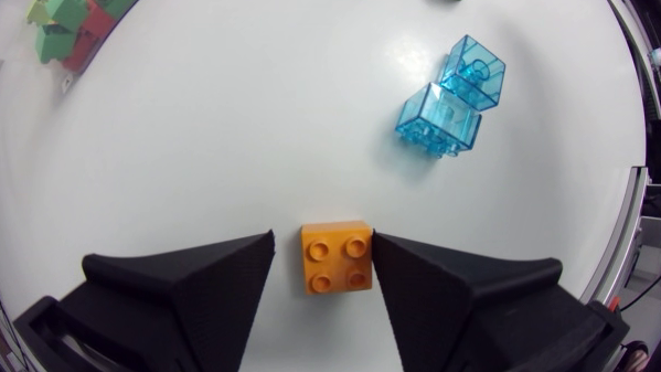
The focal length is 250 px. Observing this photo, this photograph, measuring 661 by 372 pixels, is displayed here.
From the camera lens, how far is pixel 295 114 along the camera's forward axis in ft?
0.410

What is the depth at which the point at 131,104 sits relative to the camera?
11.7cm

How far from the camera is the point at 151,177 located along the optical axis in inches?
4.76

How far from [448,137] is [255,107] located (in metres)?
0.097

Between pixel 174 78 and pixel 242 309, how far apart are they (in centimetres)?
13.1

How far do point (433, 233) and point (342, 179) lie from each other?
61 millimetres

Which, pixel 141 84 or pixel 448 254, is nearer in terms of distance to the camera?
pixel 448 254

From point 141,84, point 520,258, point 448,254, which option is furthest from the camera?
point 520,258

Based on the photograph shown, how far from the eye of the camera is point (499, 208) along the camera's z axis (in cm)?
13.5

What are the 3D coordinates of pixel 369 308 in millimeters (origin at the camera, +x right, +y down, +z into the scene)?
(23, 72, 133)

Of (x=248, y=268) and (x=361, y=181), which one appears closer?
(x=248, y=268)

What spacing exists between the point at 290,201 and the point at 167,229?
3.04 inches

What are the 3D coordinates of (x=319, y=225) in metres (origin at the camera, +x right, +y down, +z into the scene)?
(-0.005, 0.019, 0.121)

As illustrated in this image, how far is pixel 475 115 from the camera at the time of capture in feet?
0.331

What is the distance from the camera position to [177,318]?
0.126 ft

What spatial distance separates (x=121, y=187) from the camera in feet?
0.392

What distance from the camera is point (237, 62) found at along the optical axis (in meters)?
0.121

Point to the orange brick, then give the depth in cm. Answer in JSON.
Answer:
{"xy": [338, 257], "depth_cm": 10.4}
